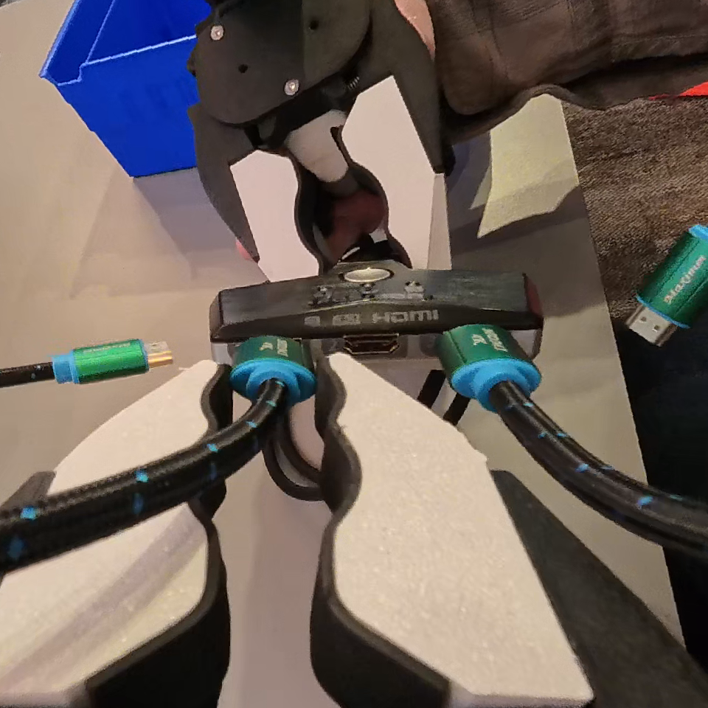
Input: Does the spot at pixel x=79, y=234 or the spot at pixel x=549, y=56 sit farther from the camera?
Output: The spot at pixel x=79, y=234
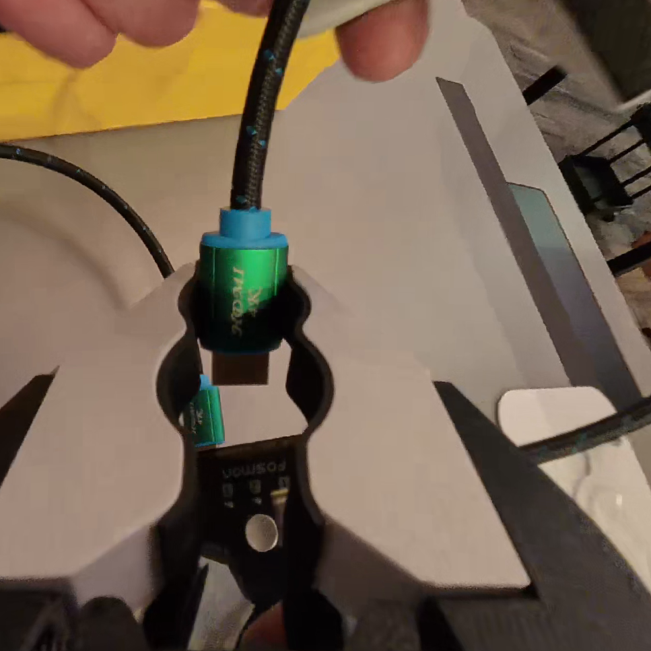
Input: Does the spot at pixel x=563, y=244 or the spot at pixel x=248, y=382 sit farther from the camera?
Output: The spot at pixel x=563, y=244
